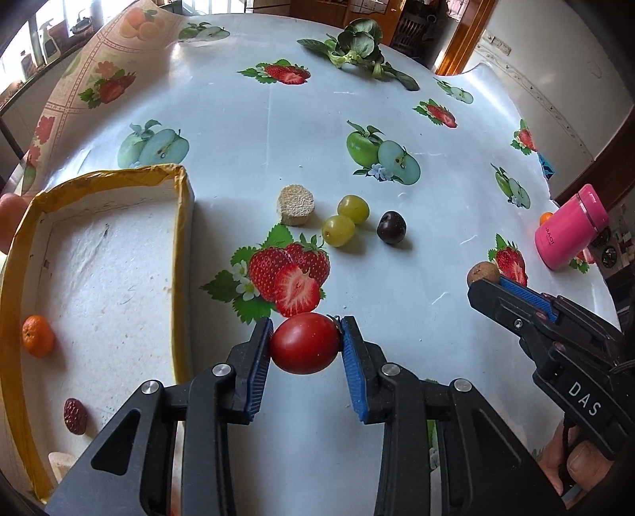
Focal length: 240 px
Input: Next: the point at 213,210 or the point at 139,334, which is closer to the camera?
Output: point at 139,334
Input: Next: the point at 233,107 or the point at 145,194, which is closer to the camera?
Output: point at 145,194
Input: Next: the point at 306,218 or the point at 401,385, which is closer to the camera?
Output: point at 401,385
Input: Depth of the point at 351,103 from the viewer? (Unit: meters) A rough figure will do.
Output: 0.26
